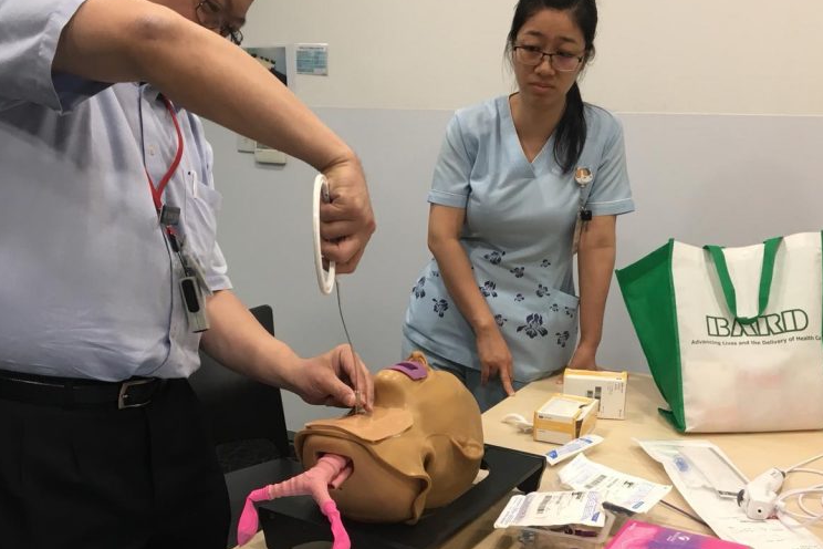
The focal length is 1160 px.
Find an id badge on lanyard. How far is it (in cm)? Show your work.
Pixel: (175, 241)
Edge pixels: (162, 96), (198, 332)
Size in pixels = √((198 - 162)² + (332 - 96)²) = 239 px
True size ≈ 32.3 cm
Distance from the camera = focal length × true size / size in pixels = 1160 × 32.3 / 239 = 156.8 cm
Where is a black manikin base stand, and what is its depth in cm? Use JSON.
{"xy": [405, 540], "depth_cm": 147.8}
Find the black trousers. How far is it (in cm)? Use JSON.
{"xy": [69, 508], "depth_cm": 156.2}
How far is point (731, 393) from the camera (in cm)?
199.0
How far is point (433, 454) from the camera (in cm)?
153.1
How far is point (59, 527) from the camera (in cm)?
155.9
